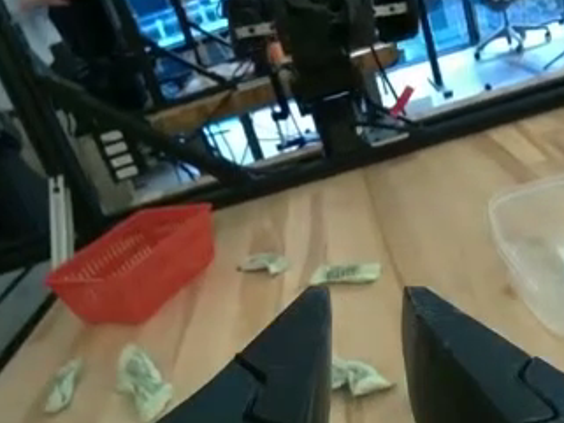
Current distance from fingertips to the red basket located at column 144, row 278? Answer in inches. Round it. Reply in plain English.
Roughly 18 inches.
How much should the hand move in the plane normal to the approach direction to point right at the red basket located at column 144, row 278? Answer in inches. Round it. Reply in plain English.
The gripper should go 7 inches to the left and 7 inches down.
